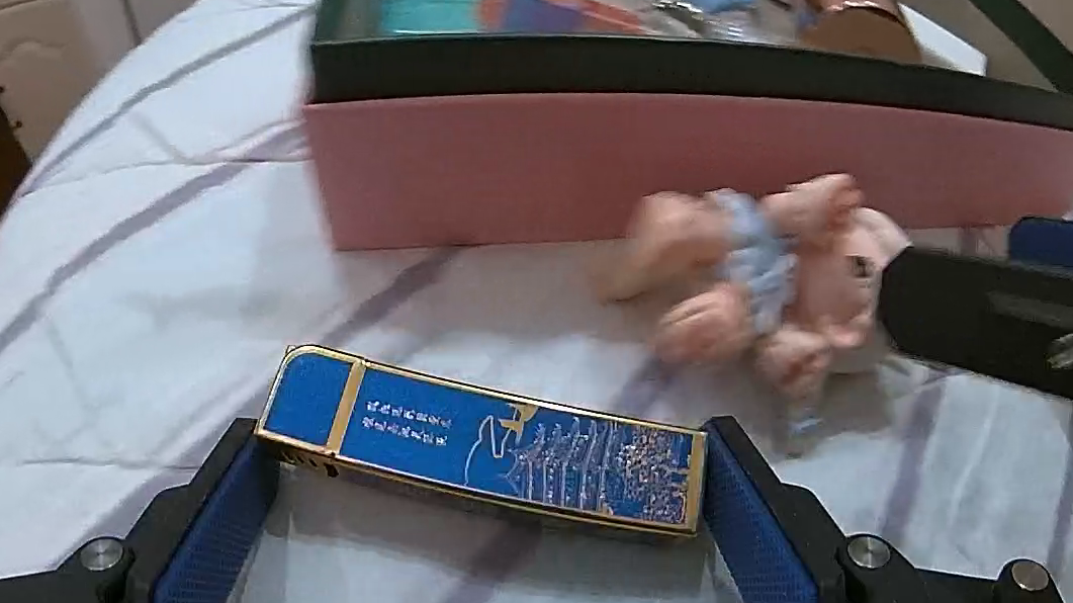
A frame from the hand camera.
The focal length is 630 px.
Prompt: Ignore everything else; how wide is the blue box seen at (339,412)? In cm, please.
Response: 1.9 cm

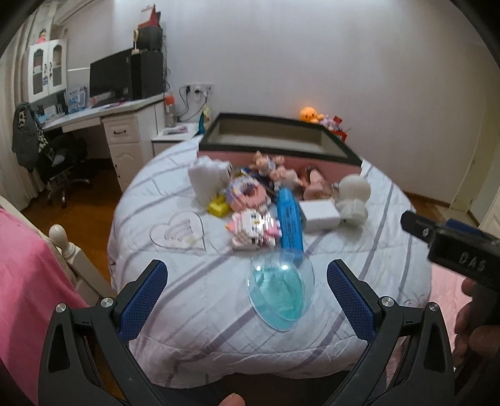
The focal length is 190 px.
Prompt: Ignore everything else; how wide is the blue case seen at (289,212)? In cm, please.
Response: 2.4 cm

